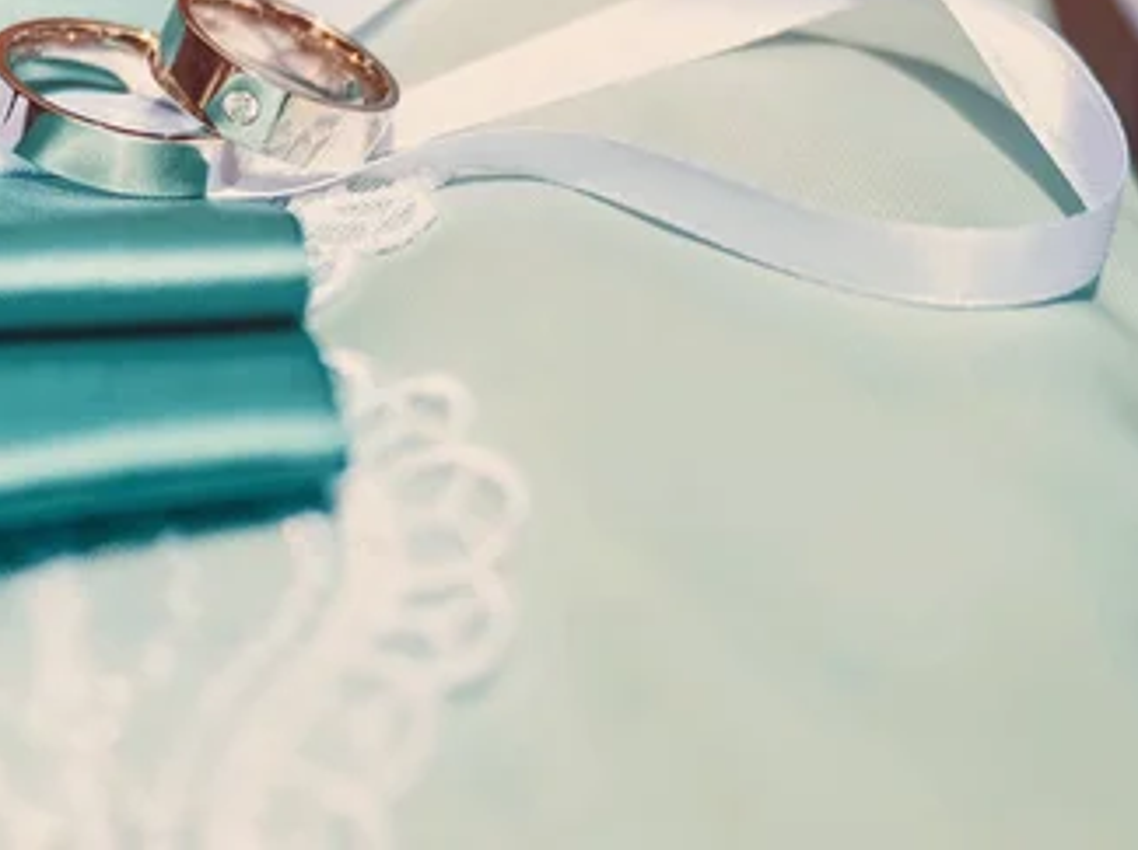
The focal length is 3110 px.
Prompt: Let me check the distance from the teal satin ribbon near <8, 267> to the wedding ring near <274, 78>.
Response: 2.8 centimeters or so.

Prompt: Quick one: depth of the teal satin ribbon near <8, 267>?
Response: The teal satin ribbon near <8, 267> sits about 26.4 centimeters away.

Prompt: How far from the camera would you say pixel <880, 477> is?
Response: 26.6 centimeters.

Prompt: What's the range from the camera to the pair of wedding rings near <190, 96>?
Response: Maybe 27.6 centimeters.

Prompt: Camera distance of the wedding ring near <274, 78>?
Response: The camera is 27.1 centimeters from the wedding ring near <274, 78>.

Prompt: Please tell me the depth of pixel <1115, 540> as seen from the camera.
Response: Roughly 26.5 centimeters from the viewpoint.

